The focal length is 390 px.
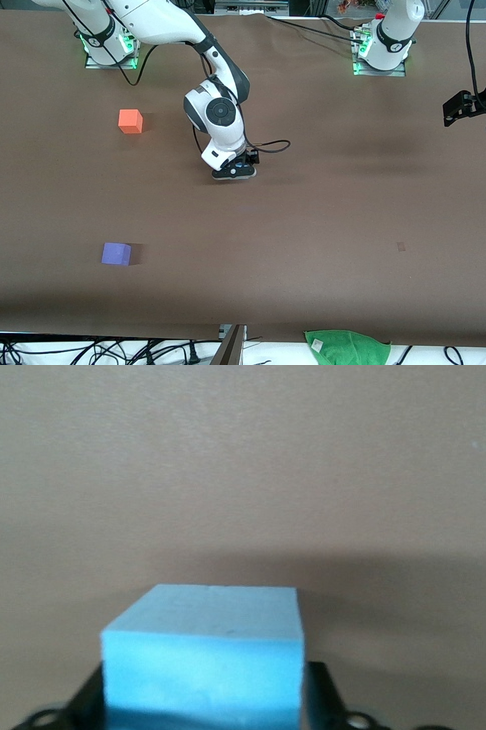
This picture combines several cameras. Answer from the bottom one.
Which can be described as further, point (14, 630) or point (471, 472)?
point (14, 630)

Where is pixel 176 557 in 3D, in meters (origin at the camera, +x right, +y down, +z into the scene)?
(-0.029, 0.004, 0.172)

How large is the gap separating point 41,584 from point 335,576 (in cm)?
13.3

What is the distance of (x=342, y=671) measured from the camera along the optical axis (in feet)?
0.571

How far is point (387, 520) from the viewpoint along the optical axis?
6.42 inches

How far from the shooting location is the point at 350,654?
0.566ft

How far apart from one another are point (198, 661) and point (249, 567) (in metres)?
0.057

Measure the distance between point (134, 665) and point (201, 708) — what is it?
25mm

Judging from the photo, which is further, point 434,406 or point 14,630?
point 14,630

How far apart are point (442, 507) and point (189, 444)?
0.110m

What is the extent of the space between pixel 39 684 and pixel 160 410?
0.139m

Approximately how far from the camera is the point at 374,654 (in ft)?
0.563

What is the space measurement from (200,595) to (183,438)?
0.067m

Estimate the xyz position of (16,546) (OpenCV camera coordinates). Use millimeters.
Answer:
(-103, -1, 176)

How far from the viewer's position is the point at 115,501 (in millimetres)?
171

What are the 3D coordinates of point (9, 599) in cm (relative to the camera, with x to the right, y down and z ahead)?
(-10.8, 2.4, 18.0)

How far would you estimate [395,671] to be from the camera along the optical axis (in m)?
0.172

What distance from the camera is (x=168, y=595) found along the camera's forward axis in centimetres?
16.4

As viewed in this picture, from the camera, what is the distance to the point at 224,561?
17.1 centimetres

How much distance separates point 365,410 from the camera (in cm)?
15.8
